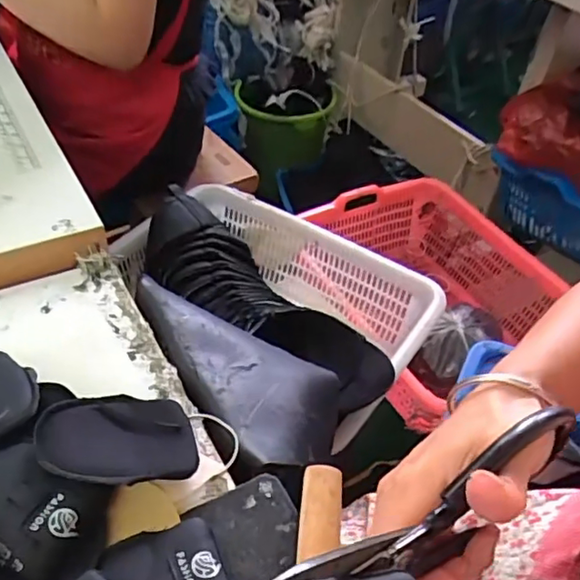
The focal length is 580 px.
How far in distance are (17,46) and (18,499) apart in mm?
750

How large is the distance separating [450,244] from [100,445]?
1089 millimetres

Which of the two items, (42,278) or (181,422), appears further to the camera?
(42,278)

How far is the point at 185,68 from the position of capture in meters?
0.904

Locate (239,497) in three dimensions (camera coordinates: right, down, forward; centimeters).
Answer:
(-3.4, 13.9, 37.3)

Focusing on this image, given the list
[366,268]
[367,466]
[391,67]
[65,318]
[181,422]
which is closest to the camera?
[181,422]

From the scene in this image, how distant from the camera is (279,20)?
5.680 ft

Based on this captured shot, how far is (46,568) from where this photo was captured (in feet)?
0.989

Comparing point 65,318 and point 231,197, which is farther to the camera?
point 231,197

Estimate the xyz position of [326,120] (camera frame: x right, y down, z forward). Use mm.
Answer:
(92, -431, 1625)

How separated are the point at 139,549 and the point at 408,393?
0.651 metres

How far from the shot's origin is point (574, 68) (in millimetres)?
1319

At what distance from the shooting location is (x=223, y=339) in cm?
51.6

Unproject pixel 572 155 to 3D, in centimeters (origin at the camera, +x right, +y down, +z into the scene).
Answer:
(52.9, -24.4, 118.0)

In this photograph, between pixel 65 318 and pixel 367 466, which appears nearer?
pixel 65 318

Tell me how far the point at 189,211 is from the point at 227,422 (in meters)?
0.497

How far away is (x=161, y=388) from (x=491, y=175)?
1.285 metres

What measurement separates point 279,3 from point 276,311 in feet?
4.403

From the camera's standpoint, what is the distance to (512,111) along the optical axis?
4.177 ft

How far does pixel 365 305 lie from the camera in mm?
904

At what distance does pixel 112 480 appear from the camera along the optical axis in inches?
13.07

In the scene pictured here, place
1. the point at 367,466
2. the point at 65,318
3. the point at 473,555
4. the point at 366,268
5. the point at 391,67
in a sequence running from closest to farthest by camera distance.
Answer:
the point at 473,555 < the point at 65,318 < the point at 366,268 < the point at 367,466 < the point at 391,67

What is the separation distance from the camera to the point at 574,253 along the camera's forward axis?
1.292m
